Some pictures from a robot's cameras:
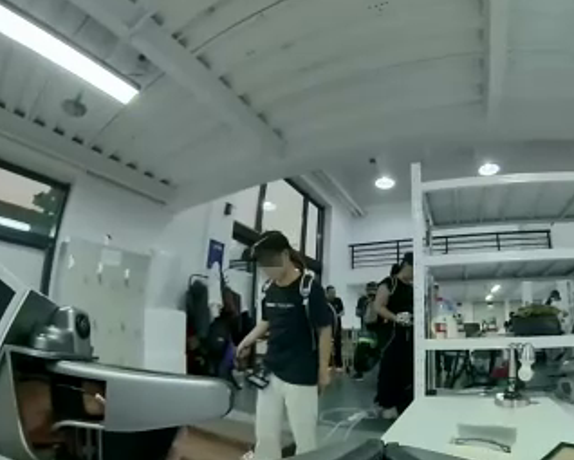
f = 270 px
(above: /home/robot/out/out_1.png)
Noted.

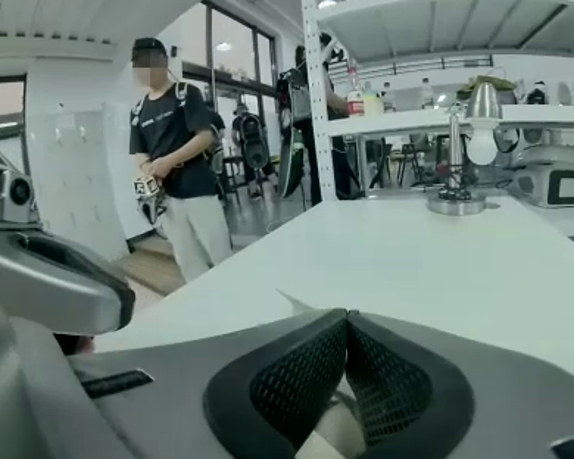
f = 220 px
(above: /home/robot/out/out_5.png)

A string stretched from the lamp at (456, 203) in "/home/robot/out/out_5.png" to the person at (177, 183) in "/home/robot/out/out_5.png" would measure 1.22 meters.
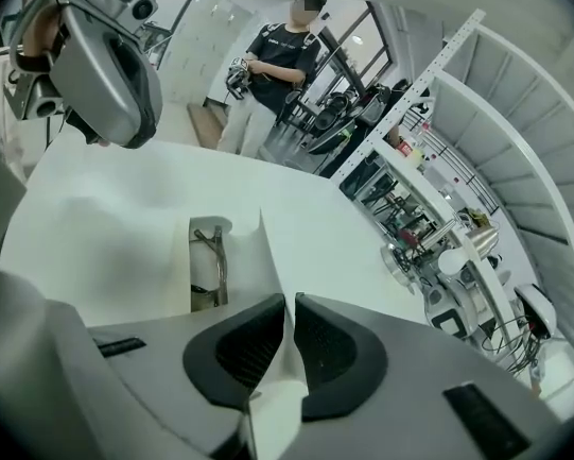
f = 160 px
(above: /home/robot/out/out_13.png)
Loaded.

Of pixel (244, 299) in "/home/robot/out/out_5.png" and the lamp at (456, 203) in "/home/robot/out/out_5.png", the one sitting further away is the lamp at (456, 203) in "/home/robot/out/out_5.png".
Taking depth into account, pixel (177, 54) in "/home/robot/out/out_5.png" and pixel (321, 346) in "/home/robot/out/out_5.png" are 4.71 meters apart.
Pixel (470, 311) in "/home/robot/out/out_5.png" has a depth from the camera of 0.17 meters.
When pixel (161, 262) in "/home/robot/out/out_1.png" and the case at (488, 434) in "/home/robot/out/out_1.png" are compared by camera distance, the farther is pixel (161, 262) in "/home/robot/out/out_1.png".
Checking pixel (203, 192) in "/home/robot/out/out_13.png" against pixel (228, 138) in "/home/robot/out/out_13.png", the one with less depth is pixel (203, 192) in "/home/robot/out/out_13.png".
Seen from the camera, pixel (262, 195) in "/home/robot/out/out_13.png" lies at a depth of 0.29 meters.
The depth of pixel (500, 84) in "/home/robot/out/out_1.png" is 1.40 meters.
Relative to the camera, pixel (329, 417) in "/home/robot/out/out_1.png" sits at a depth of 2.01 meters.
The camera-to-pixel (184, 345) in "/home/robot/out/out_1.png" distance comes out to 3.11 meters.
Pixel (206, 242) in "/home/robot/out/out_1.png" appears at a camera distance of 4.29 meters.
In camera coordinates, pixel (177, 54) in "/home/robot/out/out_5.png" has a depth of 3.13 meters.
